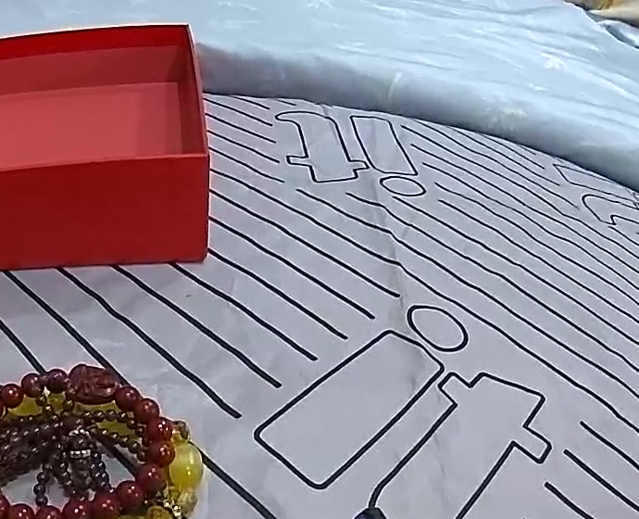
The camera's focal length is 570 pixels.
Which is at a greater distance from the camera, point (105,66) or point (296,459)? point (105,66)
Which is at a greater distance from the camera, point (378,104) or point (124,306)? point (378,104)
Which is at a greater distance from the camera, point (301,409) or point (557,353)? point (557,353)
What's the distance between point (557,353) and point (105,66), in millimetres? 357
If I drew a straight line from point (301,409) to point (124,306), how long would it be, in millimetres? 80
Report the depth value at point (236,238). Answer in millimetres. 259
